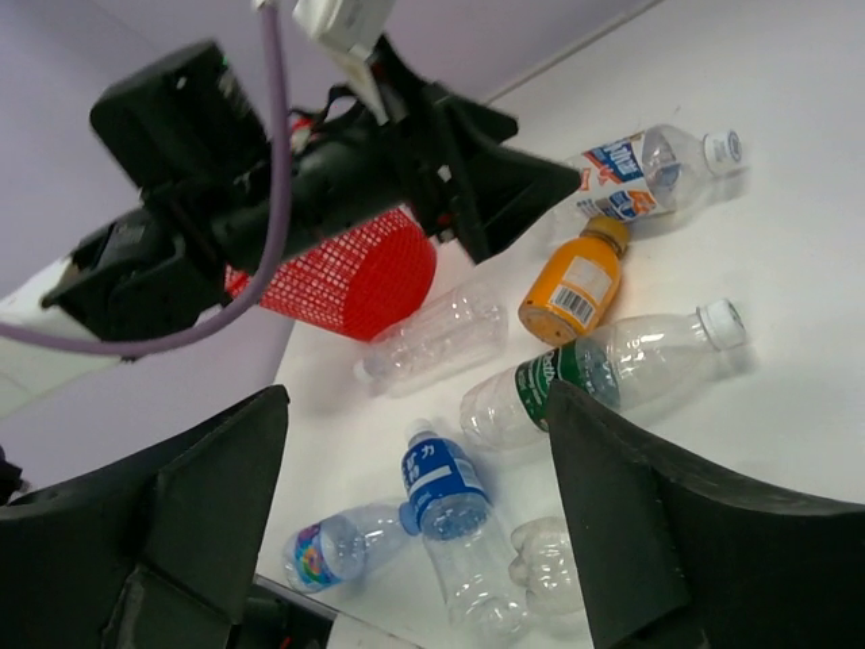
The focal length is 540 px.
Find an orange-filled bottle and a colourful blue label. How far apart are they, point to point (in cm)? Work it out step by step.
Orange-filled bottle: pixel (569, 298), depth ~ 42.5 cm
Colourful blue label: pixel (314, 571), depth ~ 50.9 cm
Difference in the image plane ~ 34.0 cm
Depth difference = 50.9 - 42.5 = 8.4 cm
Total distance = sqrt(difference in the image plane**2 + depth difference**2) = sqrt(34.0**2 + 8.4**2) = 35.0 cm
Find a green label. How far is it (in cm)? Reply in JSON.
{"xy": [581, 364], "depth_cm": 38.9}
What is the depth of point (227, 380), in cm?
89.3
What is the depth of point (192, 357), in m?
0.858
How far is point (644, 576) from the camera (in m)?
0.084
